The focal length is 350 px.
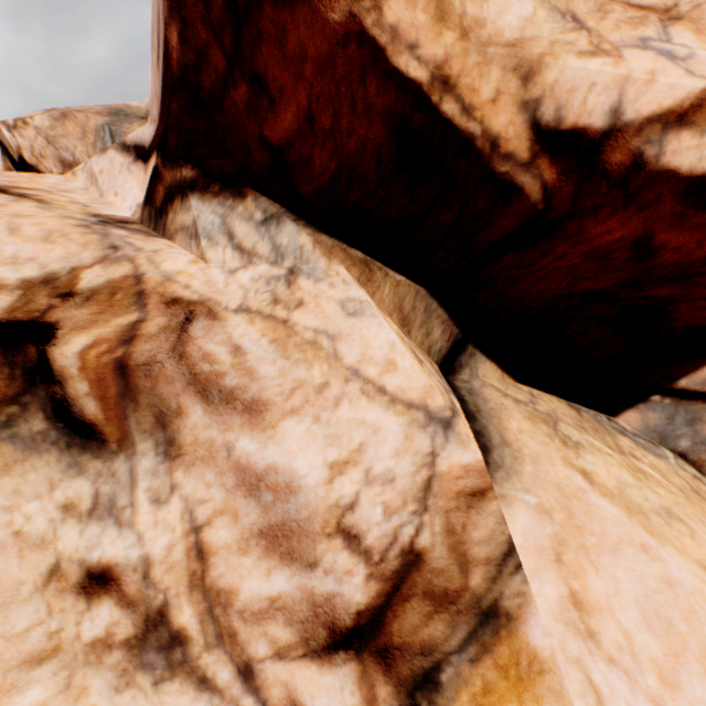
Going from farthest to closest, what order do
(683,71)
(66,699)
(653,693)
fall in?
(683,71) → (66,699) → (653,693)

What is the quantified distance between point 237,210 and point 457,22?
117 inches

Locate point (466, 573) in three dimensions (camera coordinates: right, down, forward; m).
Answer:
(0.97, 1.88, 3.02)

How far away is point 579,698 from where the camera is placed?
2809 millimetres

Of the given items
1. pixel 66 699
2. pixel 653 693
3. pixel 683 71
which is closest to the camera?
pixel 653 693

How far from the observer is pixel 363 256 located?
4.57m

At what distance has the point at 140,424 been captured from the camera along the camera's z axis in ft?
10.8

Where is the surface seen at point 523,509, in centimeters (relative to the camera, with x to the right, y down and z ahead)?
(186, 170, 385)

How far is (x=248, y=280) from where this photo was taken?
4121 millimetres

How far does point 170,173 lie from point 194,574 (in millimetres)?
4586

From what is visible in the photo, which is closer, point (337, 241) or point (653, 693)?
point (653, 693)

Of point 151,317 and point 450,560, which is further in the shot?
point 151,317

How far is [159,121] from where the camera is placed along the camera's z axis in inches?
190

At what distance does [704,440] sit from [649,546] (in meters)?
2.67

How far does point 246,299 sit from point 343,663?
11.9 ft

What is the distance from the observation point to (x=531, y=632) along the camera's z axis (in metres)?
2.84

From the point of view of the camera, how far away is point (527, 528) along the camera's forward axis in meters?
3.71

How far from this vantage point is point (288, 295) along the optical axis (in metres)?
3.95

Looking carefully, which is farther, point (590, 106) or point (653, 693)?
point (590, 106)

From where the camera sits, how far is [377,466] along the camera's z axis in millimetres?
3180

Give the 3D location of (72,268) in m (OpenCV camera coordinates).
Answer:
(-2.91, -0.88, 3.66)

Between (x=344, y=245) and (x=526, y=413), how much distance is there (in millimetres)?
3369

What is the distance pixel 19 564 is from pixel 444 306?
5497 mm
